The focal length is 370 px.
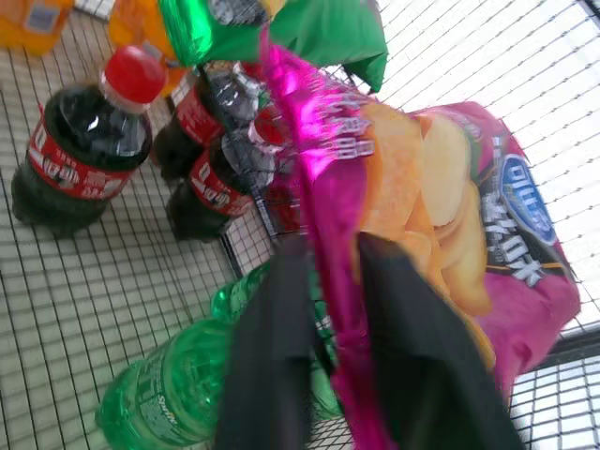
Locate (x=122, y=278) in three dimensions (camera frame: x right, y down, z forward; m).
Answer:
(-0.147, 0.046, 0.311)

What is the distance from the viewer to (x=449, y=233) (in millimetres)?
127

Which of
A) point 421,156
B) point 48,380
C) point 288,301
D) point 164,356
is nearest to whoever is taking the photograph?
point 288,301

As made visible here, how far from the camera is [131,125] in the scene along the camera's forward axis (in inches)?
8.79

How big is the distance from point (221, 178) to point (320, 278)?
0.219m

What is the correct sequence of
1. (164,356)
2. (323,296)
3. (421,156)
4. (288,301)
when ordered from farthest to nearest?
(164,356)
(421,156)
(323,296)
(288,301)

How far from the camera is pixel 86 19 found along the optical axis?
0.431 m

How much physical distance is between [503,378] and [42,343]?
0.897 ft

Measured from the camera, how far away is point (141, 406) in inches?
7.93

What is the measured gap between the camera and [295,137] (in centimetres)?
10.7

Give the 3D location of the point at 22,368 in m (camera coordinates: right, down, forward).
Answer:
(-0.175, 0.092, 0.234)

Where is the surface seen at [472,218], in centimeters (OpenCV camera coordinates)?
(6.5, -0.2, 13.9)

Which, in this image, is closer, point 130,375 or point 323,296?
point 323,296

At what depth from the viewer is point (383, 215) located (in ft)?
0.351

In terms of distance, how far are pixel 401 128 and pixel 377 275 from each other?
0.063 meters

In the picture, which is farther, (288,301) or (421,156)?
(421,156)

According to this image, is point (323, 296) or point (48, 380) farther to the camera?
point (48, 380)

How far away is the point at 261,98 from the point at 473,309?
0.239 m

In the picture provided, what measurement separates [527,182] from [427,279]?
0.424 feet

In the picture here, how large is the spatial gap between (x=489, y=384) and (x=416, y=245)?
0.057m

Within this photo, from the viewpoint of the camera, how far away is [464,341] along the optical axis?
0.218 feet

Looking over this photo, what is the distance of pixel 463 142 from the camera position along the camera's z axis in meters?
0.147

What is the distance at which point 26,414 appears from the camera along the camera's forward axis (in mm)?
224
